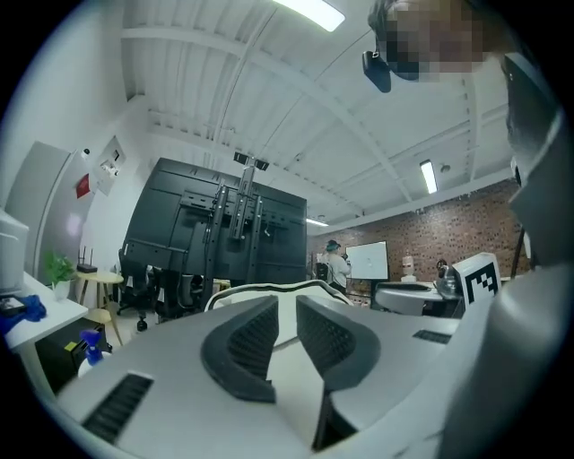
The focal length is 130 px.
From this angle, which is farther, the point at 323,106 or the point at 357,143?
the point at 357,143

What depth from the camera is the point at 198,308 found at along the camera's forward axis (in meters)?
1.433

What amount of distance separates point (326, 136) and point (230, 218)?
200.9 cm

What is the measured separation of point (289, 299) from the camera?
0.271 meters

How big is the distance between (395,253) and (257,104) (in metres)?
4.441

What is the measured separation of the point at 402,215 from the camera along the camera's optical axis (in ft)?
10.474

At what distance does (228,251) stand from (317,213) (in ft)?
13.483

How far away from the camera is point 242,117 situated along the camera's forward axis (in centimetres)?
158.7

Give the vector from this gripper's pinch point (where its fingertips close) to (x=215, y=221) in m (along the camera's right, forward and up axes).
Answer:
(-0.369, 0.533, 0.079)

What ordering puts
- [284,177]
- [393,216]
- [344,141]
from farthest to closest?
[393,216], [284,177], [344,141]

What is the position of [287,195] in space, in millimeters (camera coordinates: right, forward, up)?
(6, 1105, 259)

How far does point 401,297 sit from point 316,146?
8.058 ft

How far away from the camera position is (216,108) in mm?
1406

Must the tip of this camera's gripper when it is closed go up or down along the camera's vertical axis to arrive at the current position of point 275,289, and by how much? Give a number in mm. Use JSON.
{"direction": "down", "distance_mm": 93}

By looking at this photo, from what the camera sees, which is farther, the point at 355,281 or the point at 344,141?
the point at 355,281

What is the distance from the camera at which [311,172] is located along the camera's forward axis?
2.756 meters

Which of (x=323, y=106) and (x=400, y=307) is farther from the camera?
(x=323, y=106)

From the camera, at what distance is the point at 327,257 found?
2.254 metres

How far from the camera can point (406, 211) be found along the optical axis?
9.993 feet

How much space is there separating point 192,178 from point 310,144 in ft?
6.427

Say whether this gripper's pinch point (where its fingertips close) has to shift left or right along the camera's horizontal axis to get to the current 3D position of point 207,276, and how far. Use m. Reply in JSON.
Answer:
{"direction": "left", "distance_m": 0.375}

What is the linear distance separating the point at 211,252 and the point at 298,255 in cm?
60.0

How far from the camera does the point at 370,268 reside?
314.6cm

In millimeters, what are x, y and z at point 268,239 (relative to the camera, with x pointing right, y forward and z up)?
(-121, 891, -86)

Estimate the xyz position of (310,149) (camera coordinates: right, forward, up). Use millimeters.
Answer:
(416, 2142, 1351)

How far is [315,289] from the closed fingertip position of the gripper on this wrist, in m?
0.246

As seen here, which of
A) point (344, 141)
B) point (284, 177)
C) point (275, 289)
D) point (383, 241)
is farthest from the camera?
point (383, 241)
